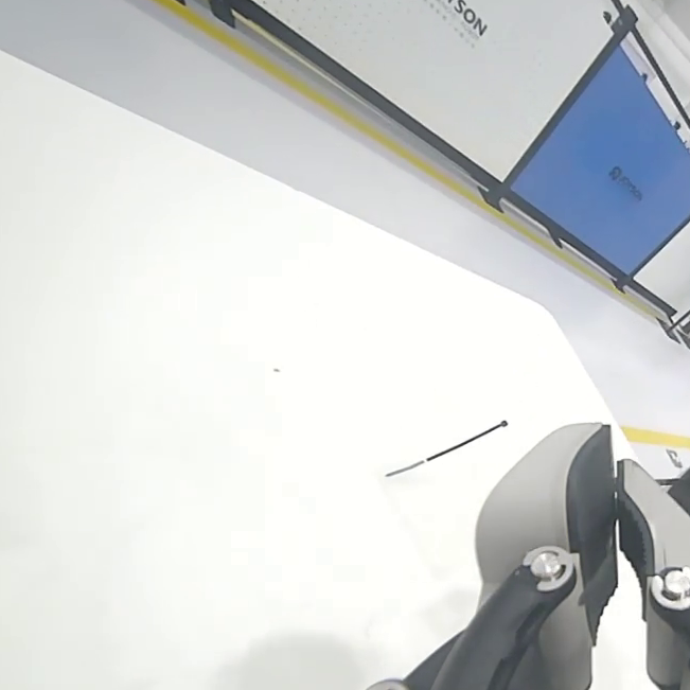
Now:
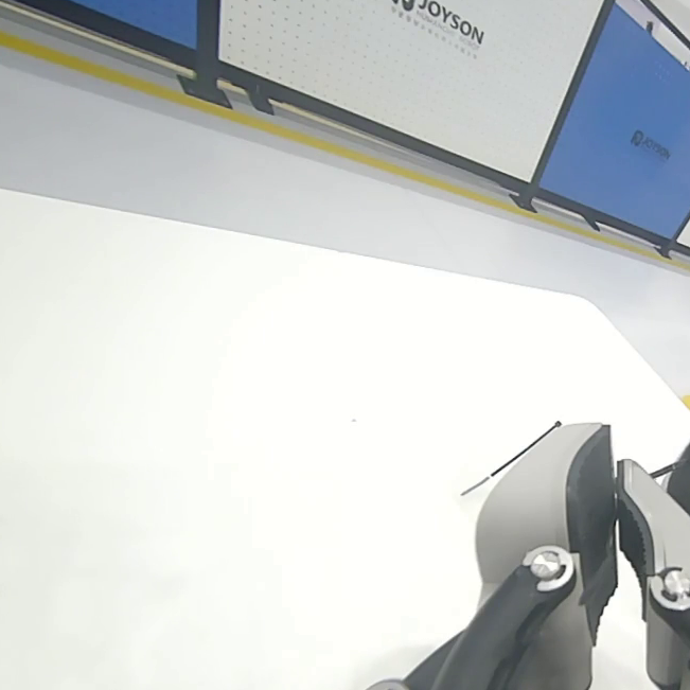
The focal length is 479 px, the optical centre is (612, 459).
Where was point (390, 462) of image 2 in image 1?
[311, 426]
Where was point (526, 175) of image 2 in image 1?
[500, 174]
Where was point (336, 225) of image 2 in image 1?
[282, 164]
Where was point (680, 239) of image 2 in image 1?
[637, 277]
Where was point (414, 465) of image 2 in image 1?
[338, 435]
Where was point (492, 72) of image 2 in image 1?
[487, 66]
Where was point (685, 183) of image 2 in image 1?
[648, 228]
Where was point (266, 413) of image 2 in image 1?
[174, 340]
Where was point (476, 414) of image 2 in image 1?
[414, 396]
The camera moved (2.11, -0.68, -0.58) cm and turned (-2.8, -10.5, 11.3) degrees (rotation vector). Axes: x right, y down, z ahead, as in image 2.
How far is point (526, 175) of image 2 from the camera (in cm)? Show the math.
In image 1: (500, 174)
Lens distortion: small
Without the rotation = (500, 174) rotated by (2.8, 10.5, -11.3) degrees = (532, 172)
Shift in x = 532 - 526 = 6 px, too small to triangulate
Depth ≈ 227.9 cm
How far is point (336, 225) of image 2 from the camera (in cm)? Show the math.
In image 1: (282, 164)
Lens distortion: small
Without the rotation = (282, 164) rotated by (2.8, 10.5, -11.3) degrees = (344, 223)
Shift in x = 344 - 336 = 8 px, too small to triangulate
Depth ≈ 145.9 cm
